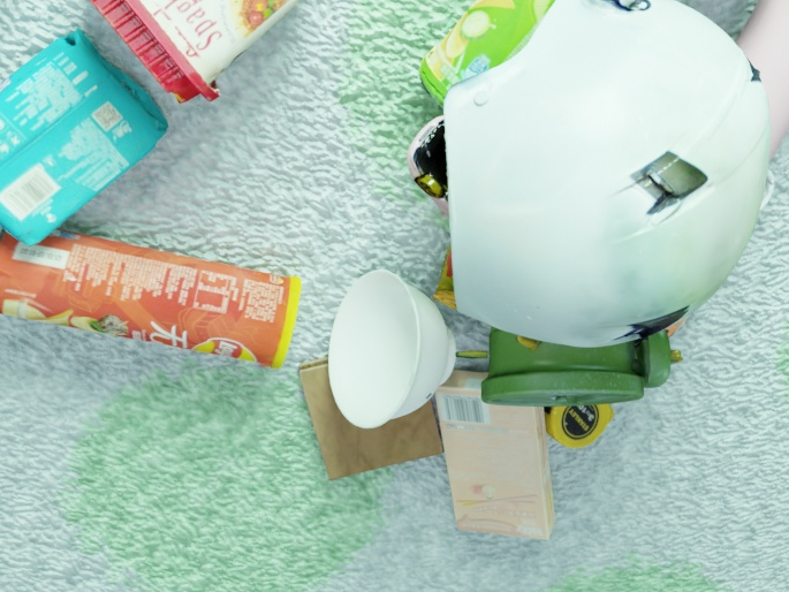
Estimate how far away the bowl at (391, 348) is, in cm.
81.3
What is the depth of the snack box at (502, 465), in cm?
89.0
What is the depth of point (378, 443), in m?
0.867
